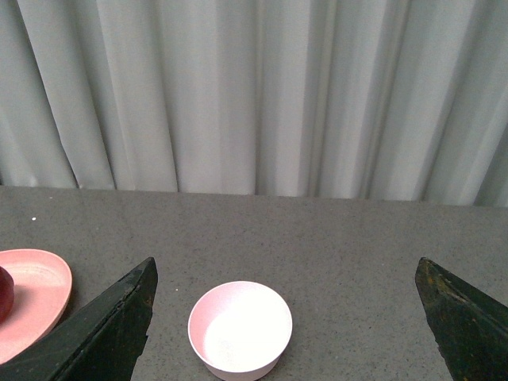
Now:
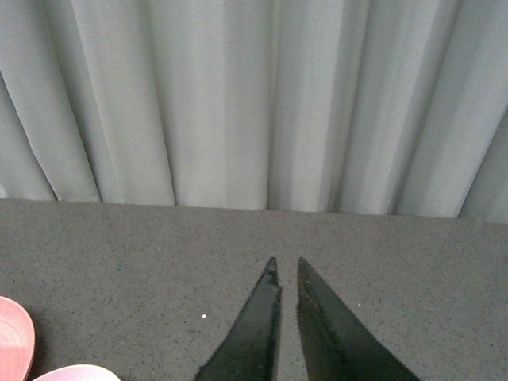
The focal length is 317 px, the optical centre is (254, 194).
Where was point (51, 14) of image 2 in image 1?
[84, 36]
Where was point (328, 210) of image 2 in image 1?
[307, 195]
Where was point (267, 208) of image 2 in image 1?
[256, 193]
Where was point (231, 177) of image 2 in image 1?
[224, 166]
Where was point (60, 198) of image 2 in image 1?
[81, 186]
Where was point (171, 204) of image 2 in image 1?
[175, 190]
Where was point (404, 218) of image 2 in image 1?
[370, 201]
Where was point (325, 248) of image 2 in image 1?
[301, 222]
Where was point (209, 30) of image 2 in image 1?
[206, 47]
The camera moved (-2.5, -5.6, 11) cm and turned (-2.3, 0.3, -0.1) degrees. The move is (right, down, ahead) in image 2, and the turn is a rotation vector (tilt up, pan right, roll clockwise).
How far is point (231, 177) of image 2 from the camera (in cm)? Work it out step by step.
Same point in image 1: (224, 166)
Lens distortion: small
With the camera's turn undone = (224, 166) rotated by (2.3, -0.3, 0.1) degrees = (222, 153)
Disparity in y = 153 - 177 = -24 px
Pixels from centre = 153 - 194 = -41 px
Depth = (focal length * move down - pixels from centre * move ahead) / disparity = (317 * (-5.6) - (-41) * 11) / (-24) = (-1775.2 - (-451)) / (-24) = -1324.2 / (-24) = 55.2 cm
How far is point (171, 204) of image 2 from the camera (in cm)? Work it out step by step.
Same point in image 1: (175, 190)
Lens distortion: small
With the camera's turn undone = (175, 190) rotated by (2.3, -0.3, 0.1) degrees = (173, 177)
Disparity in y = 177 - 204 = -27 px
Pixels from centre = 177 - 194 = -17 px
Depth = (focal length * move down - pixels from centre * move ahead) / disparity = (317 * (-5.6) - (-17) * 11) / (-27) = (-1775.2 - (-187)) / (-27) = -1588.2 / (-27) = 58.8 cm
